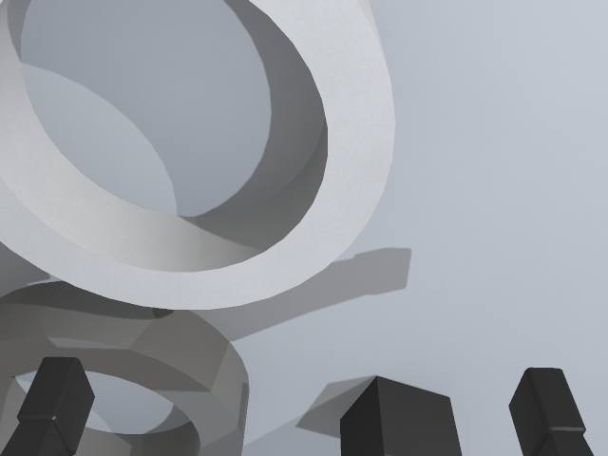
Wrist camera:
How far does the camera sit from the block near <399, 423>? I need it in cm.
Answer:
19.4 cm
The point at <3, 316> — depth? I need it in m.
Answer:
0.173 m
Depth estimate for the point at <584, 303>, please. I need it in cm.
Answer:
18.1 cm
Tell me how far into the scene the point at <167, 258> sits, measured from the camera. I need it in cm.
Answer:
14.8 cm
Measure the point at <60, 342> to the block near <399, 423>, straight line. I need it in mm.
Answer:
116 mm
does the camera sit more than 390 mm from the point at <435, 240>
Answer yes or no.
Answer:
no
